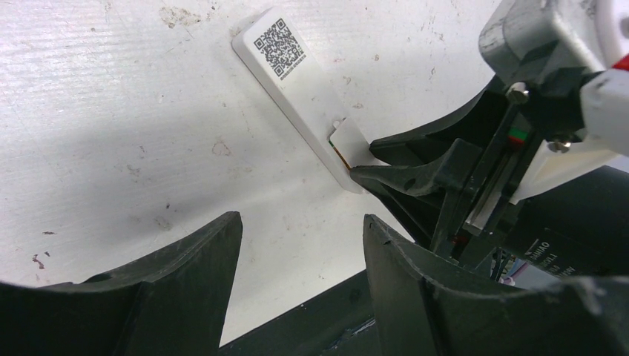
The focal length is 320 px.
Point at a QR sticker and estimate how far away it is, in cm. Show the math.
Position in the image: (280, 48)
Endpoints: (267, 29), (295, 68)
Span in the image = √((295 - 267)² + (68 - 29)²) = 48 px
True span ≈ 2.8 cm
Distance from the camera = focal length · true span / span in the image = 320 · 2.8 / 48 = 18.7 cm
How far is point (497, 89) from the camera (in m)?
0.144
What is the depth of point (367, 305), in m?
0.327
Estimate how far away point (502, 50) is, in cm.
8.6
